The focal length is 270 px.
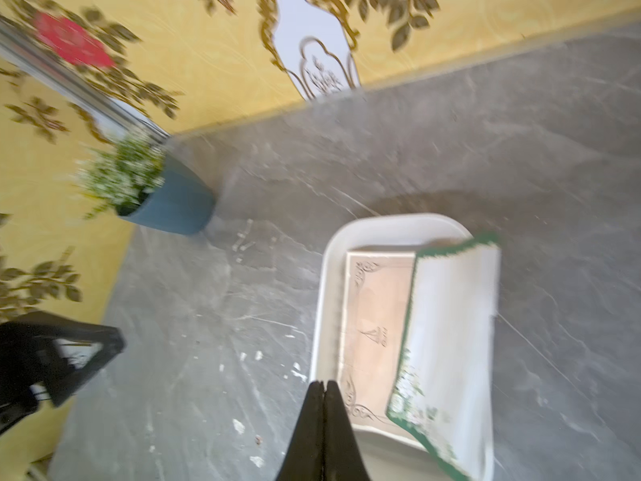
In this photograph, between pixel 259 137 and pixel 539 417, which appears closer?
pixel 539 417

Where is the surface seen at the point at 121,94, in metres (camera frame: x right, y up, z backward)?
(-0.445, 0.303, -0.598)

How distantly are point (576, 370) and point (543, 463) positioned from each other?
0.273 ft

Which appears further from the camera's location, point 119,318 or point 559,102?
point 119,318

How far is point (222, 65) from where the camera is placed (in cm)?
50.1

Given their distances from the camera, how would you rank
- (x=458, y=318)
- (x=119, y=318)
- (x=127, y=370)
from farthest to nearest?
1. (x=119, y=318)
2. (x=127, y=370)
3. (x=458, y=318)

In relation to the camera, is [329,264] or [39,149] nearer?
[329,264]

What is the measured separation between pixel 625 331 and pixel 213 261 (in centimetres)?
53.1

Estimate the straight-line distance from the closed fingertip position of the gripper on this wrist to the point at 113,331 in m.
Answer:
0.187

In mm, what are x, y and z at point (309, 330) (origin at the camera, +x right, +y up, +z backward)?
(-15, -115, -371)

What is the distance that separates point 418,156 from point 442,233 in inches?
5.26

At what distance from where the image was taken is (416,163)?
0.387 meters

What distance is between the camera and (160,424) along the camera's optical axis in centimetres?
42.5

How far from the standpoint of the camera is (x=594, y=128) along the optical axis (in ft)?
1.018

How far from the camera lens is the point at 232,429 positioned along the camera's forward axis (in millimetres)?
371

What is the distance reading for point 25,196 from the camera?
51.1 centimetres

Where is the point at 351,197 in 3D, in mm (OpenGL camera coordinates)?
(48, 60, -413)

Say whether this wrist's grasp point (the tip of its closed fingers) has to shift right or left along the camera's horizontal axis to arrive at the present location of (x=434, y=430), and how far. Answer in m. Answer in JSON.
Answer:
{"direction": "right", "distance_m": 0.089}

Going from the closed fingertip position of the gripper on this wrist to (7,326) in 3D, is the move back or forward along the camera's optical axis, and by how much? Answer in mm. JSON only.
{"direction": "forward", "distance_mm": 66}

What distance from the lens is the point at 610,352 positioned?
24.6cm

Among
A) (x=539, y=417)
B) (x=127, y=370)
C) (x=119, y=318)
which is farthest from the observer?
(x=119, y=318)

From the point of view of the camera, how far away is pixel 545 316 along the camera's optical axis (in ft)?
0.898

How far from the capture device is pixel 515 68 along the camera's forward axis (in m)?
0.374

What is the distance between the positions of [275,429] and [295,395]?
4.7 cm

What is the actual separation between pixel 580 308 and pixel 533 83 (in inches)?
10.65

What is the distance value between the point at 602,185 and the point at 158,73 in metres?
0.716

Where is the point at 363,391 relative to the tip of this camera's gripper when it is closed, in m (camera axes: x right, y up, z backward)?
(0.049, -0.108, -0.212)
